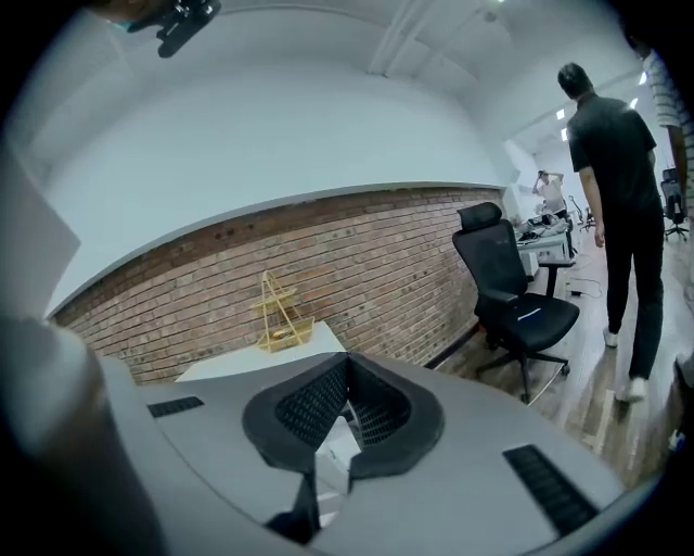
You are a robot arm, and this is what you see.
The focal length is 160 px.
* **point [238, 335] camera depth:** 30 in.
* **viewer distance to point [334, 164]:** 33 in.
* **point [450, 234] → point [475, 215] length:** 14 in.
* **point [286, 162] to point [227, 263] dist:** 25 in.
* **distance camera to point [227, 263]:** 30 in.
